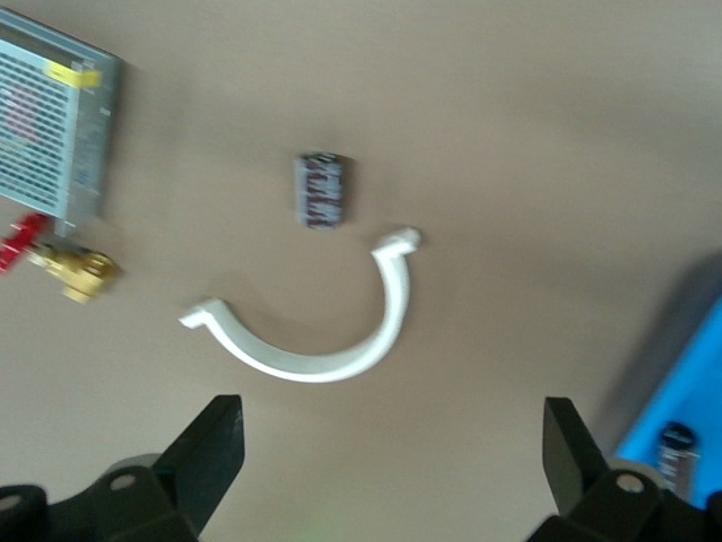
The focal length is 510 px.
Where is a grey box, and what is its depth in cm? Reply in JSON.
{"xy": [59, 82], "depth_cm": 31.7}
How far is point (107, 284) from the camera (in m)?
0.420
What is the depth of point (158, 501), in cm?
9.7
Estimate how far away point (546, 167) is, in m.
0.341
